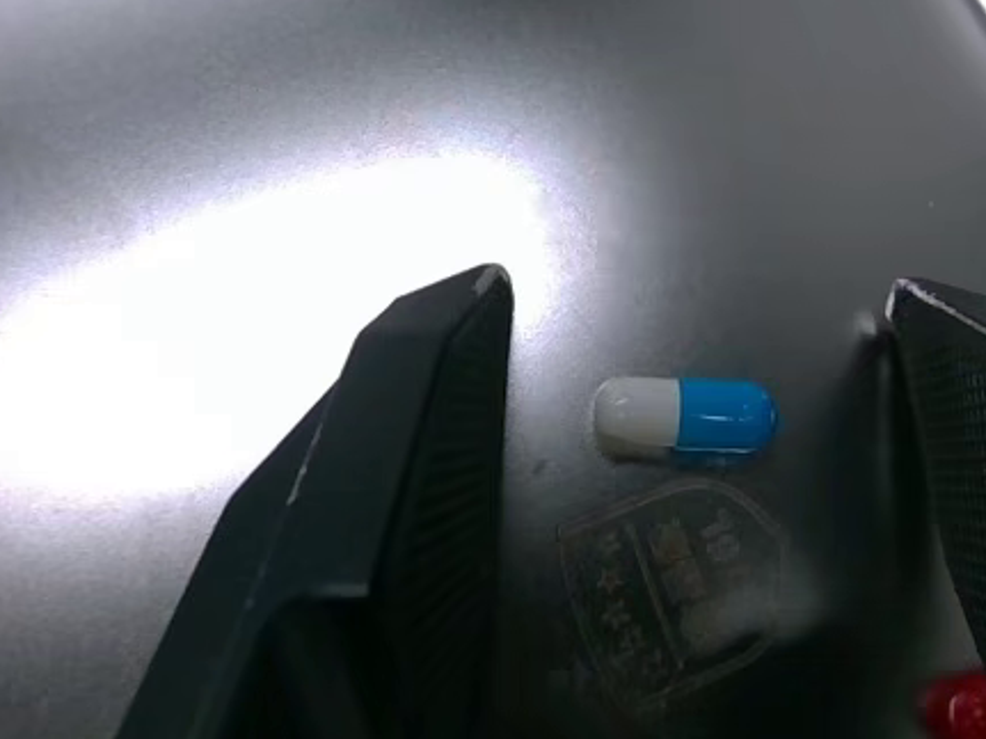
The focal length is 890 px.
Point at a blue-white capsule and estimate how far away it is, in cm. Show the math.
Pixel: (646, 415)
Edges: (593, 417), (776, 417)
Apparent size = 776 - 593 = 183 px
True size ≈ 2.0 cm
Distance = focal length * true size / apparent size = 890 * 2.0 / 183 = 9.7 cm
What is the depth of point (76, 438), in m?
0.092
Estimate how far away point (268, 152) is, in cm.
10.7
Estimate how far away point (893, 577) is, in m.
0.095
